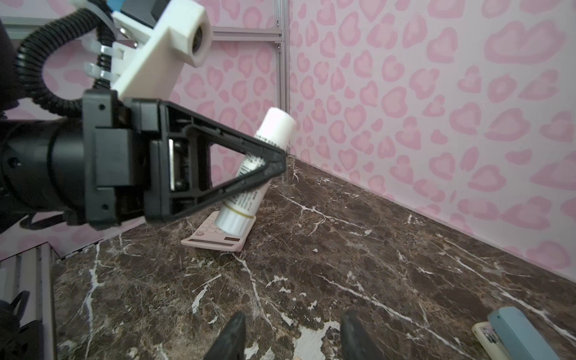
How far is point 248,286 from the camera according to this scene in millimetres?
404

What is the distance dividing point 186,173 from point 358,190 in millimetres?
593

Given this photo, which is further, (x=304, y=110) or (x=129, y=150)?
(x=304, y=110)

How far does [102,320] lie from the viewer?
358 mm

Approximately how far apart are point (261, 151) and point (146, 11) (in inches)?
4.25

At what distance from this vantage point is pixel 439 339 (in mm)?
323

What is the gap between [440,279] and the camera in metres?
0.41

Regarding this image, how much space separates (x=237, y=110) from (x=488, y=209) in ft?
2.41

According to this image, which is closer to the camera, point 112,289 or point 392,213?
point 112,289

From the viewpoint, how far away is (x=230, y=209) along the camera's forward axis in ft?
0.49

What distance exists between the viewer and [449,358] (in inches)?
11.95

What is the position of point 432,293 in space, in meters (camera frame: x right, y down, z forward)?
(0.263, 0.193, 0.385)

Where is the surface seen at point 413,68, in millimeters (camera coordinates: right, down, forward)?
(300, -248, 509)

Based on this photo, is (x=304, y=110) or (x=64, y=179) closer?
(x=64, y=179)

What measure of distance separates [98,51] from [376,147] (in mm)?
626

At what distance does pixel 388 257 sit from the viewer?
45.1 cm

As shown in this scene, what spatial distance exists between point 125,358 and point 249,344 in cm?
17.8

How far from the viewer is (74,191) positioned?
127 mm

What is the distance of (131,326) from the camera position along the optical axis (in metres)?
0.35

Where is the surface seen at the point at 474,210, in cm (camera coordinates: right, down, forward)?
(44.8, 6.9, 50.8)

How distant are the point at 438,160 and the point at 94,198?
2.085ft

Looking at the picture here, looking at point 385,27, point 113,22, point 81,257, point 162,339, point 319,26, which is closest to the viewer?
point 113,22

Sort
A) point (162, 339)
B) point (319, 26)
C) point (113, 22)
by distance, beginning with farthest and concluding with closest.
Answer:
point (319, 26), point (162, 339), point (113, 22)
